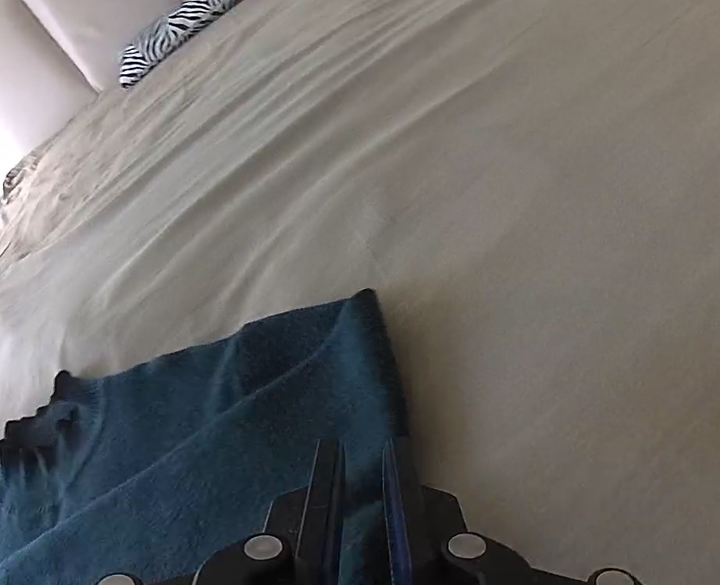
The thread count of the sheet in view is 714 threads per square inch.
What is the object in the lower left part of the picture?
It is a folded dark blue knitted garment.
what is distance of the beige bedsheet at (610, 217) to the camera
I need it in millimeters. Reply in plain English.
It's about 165 mm away.
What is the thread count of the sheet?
The thread count of the sheet is 714 threads per square inch.
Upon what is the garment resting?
The garment is resting on a beige sheet.
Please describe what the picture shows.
The picture shows a black gripper above a folded dark blue garment on a beige sheet, with a black-and-white zebra-patterned item near the upper left.
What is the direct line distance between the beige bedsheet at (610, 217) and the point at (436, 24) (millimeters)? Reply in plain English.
245 mm or so.
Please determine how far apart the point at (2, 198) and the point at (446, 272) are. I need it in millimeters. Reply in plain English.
1640 mm or so.
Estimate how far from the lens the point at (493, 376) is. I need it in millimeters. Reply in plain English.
156 mm, roughly.
